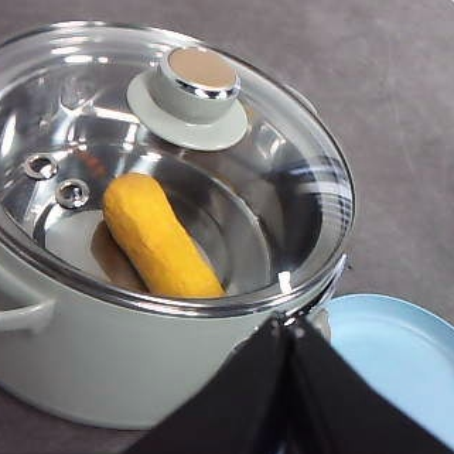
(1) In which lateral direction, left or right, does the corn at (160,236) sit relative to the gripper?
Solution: left
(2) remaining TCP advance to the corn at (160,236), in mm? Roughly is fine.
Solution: approx. 260 mm
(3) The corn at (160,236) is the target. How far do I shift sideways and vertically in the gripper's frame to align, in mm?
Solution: 80 mm to the left, then 92 mm down
